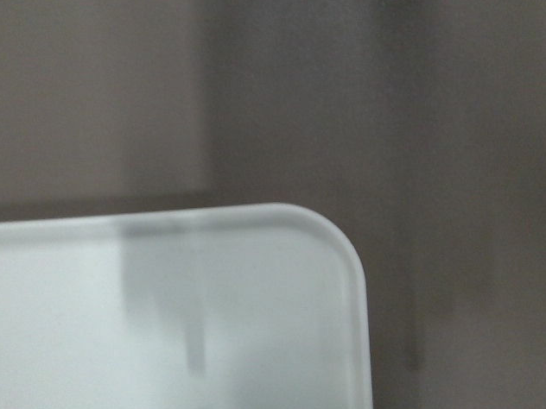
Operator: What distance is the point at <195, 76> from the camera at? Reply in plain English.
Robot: Approximately 17.3 cm.
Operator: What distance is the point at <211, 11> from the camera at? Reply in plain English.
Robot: Approximately 17.1 cm.
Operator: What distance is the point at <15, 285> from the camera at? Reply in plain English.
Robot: Approximately 18.5 cm.
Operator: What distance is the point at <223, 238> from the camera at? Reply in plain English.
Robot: Approximately 17.4 cm.
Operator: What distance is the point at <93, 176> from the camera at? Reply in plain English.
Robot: Approximately 18.0 cm.
